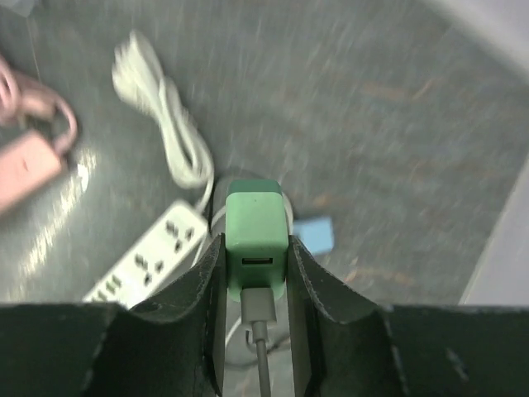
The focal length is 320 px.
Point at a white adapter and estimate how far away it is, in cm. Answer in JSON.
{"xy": [178, 231], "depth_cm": 36.4}
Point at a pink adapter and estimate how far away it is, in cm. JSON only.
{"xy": [30, 161], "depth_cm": 33.3}
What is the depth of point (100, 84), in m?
0.371
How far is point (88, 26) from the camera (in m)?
0.367
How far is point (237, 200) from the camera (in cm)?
14.5
